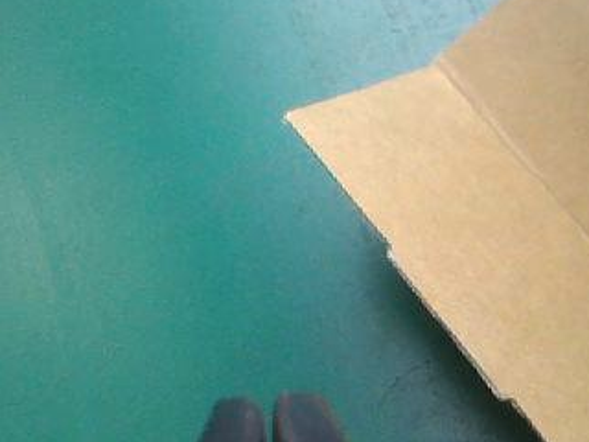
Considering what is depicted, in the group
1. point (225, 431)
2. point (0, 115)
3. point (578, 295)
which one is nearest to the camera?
point (225, 431)

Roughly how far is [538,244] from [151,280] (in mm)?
175

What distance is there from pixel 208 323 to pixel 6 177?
13.9 cm

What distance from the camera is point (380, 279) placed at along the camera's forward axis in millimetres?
400

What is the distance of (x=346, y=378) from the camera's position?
1.277 ft

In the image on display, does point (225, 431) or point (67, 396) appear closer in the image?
point (225, 431)

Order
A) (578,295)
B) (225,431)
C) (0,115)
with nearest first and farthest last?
(225,431) → (578,295) → (0,115)

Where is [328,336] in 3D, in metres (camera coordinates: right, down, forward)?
(0.015, 0.050, 0.397)

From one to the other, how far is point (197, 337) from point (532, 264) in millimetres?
151

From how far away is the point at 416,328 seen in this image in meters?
0.389

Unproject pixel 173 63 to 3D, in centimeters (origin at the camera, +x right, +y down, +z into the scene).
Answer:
(-6.1, -8.0, 46.1)

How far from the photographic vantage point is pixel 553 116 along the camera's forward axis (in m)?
0.382

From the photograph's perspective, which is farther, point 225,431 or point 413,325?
point 413,325

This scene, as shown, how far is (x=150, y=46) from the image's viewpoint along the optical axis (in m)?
0.468

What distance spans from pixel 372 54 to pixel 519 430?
0.184 metres

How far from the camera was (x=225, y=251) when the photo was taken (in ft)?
1.381

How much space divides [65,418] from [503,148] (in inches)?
9.01

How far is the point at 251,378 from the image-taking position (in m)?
0.399

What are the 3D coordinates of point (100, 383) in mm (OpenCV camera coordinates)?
(-89, 75, 415)

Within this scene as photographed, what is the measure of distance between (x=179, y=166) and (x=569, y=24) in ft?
0.614

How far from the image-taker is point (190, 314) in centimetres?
41.5

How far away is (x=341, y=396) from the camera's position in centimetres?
38.7
